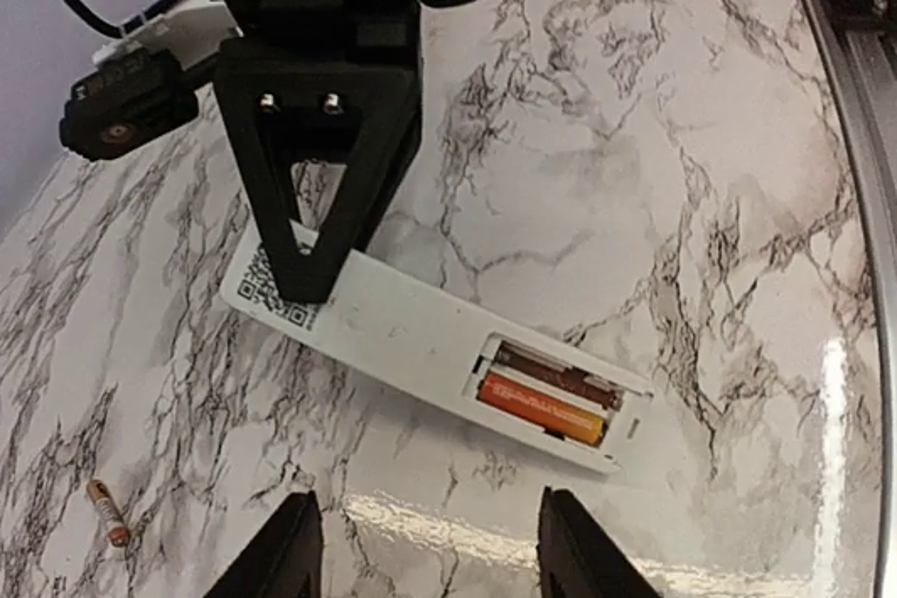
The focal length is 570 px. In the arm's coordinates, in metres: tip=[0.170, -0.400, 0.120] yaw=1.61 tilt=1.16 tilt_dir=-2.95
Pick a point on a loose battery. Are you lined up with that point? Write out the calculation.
Loose battery: pixel (107, 512)
Spot straight below the gripper: (537, 570)
Gap right in the picture ~ -0.213 m
Gap up in the picture ~ 0.022 m
Picture right, in the arm's axes = (cos(yaw), sin(yaw)) = (cos(1.61), sin(1.61)) = (-0.039, 0.999)
Picture up, in the arm's axes = (-sin(yaw), cos(yaw)) = (-0.999, -0.039)
Move = gap right * picture right + gap up * picture up = -0.213 * (-0.039, 0.999) + 0.022 * (-0.999, -0.039) = (-0.014, -0.214) m
Goal = tip + move = (0.170, -0.400) + (-0.014, -0.214) = (0.156, -0.614) m
Length of the move = sqrt((-0.014)**2 + (-0.214)**2) = 0.214 m
Lined up (within 0.02 m)? 0.214 >= 0.02, so no
